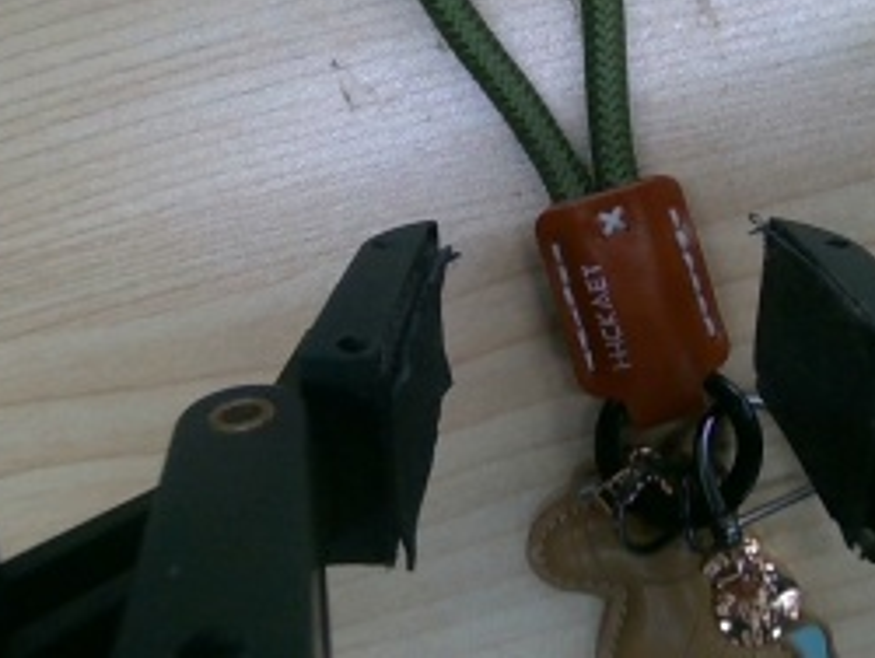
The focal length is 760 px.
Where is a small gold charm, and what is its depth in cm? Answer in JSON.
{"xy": [754, 593], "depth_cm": 13.0}
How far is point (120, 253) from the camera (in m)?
0.14
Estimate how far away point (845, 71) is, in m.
0.13
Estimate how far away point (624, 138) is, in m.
0.13
